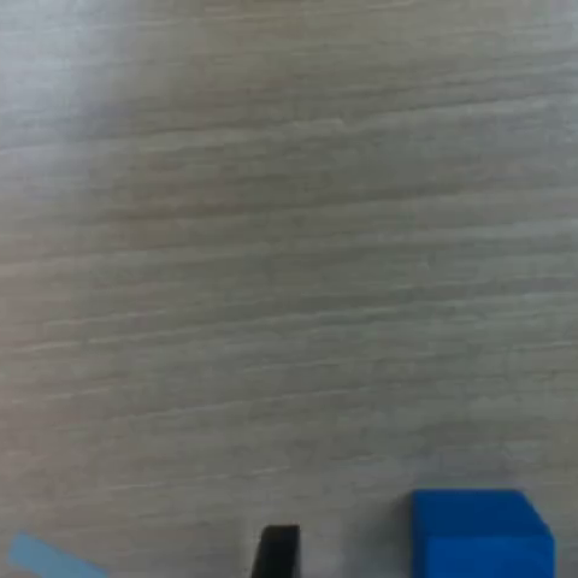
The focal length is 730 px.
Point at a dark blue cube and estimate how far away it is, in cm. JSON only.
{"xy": [471, 532], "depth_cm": 14.6}
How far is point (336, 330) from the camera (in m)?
0.16
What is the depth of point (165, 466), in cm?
16.6
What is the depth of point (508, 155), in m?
0.16
